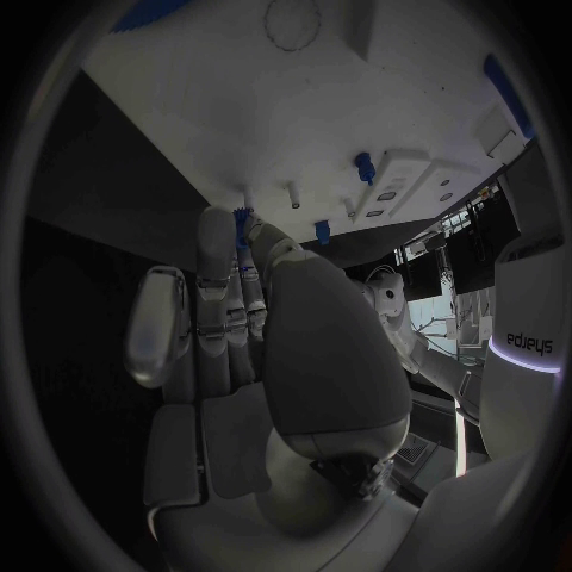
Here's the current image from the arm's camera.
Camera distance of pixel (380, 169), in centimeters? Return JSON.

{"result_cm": 11.8}

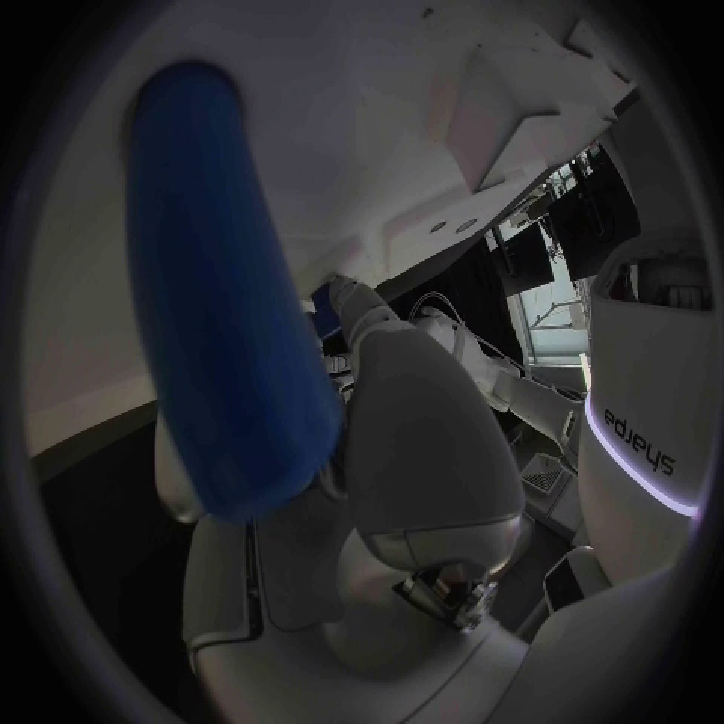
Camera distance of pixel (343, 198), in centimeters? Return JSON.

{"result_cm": 6.9}

